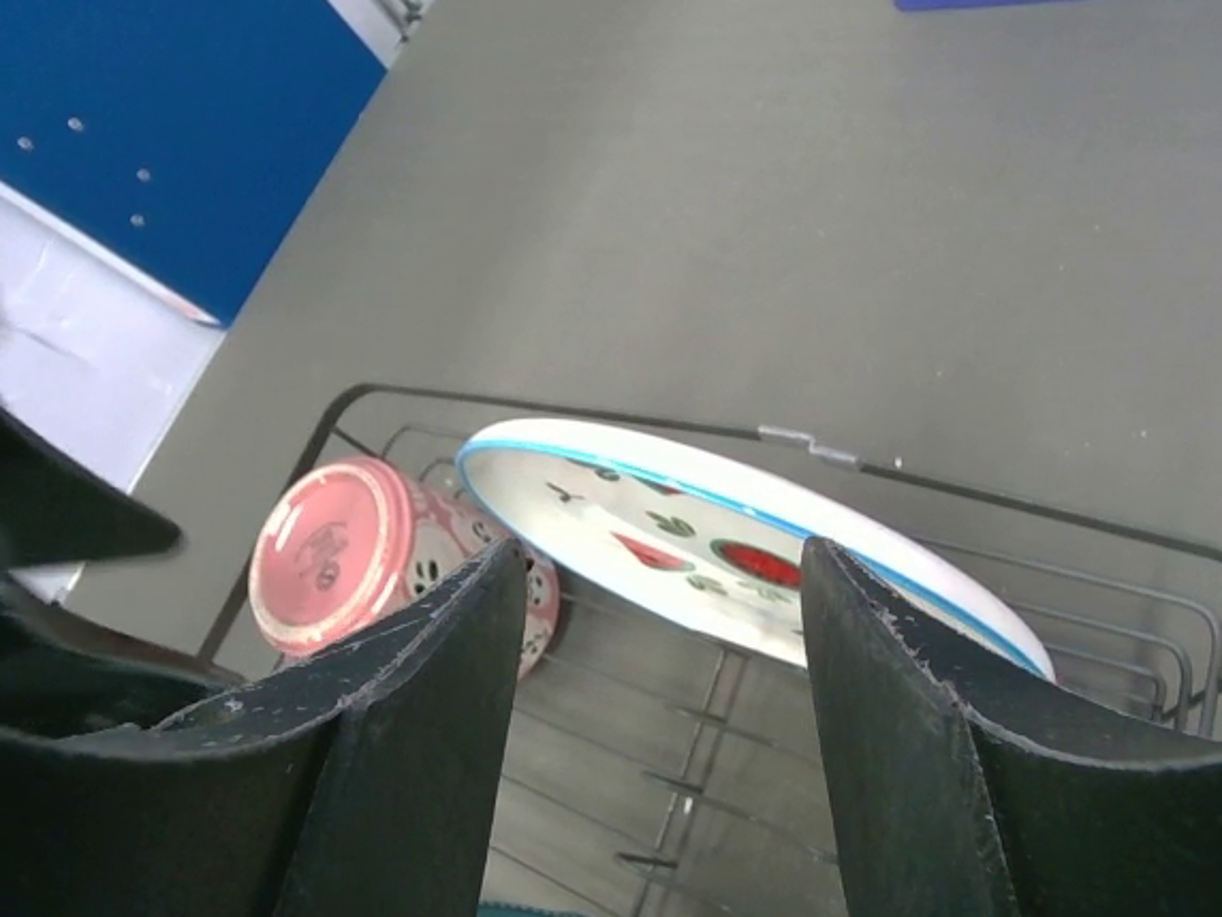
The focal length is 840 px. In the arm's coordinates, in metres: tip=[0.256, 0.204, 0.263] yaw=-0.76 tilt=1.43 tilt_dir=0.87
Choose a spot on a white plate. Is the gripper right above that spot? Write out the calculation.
White plate: at (680, 531)
Going straight down, the gripper lands at: (913, 779)
Offset right in the picture ≈ -0.046 m
Offset up in the picture ≈ 0.063 m
Picture right, in the arm's axes = (cos(yaw), sin(yaw)) = (cos(-0.76), sin(-0.76)) = (0.725, -0.689)
Picture up, in the arm's axes = (-sin(yaw), cos(yaw)) = (0.689, 0.725)
Move = offset right · picture right + offset up · picture up = -0.046 · (0.725, -0.689) + 0.063 · (0.689, 0.725) = (0.010, 0.077) m
Target = tip + move = (0.256, 0.204) + (0.010, 0.077) = (0.266, 0.281) m
Distance to move = √(0.010² + 0.077²) = 0.078 m
Lined up (within 0.02 m)? 0.078 ≥ 0.02, so no
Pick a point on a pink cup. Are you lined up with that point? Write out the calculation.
Pink cup: at (357, 541)
Going straight down, the gripper lands at: (913, 779)
Offset right in the picture ≈ -0.185 m
Offset up in the picture ≈ 0.081 m
Picture right, in the arm's axes = (cos(yaw), sin(yaw)) = (cos(-0.76), sin(-0.76)) = (0.725, -0.689)
Picture up, in the arm's axes = (-sin(yaw), cos(yaw)) = (0.689, 0.725)
Move = offset right · picture right + offset up · picture up = -0.185 · (0.725, -0.689) + 0.081 · (0.689, 0.725) = (-0.078, 0.186) m
Target = tip + move = (0.256, 0.204) + (-0.078, 0.186) = (0.178, 0.390) m
Distance to move = √((-0.078)² + 0.186²) = 0.202 m
Lined up (within 0.02 m)? 0.202 ≥ 0.02, so no
